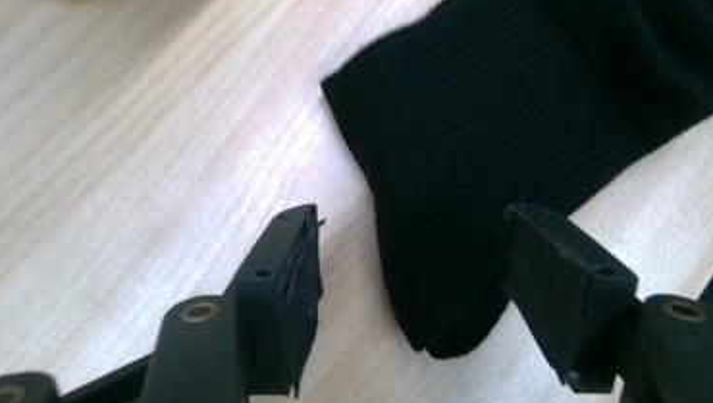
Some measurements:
### Is the surface at [559, 195] more distant from the camera than 250mm? Answer yes or no.
No

### Find the depth of the surface at [211, 89]. In millimeters, please.
The surface at [211, 89] sits 143mm from the camera.

### Could you tell me how far apart the surface at [559, 195] and the surface at [559, 99] really are in millimeters?
The surface at [559, 99] lies at a distance from the surface at [559, 195] of about 35mm.

### Pick the nearer of the surface at [552, 349] and the surface at [559, 99].
For the surface at [552, 349] versus the surface at [559, 99], closer to the camera is the surface at [552, 349].

### Answer this for the image: the surface at [686, 228] closer to the camera than the surface at [303, 288]? Answer yes or no.
No

### The surface at [686, 228] to the surface at [552, 349], how far in millimeters?
Going straight from the surface at [686, 228] to the surface at [552, 349] covers 112mm.

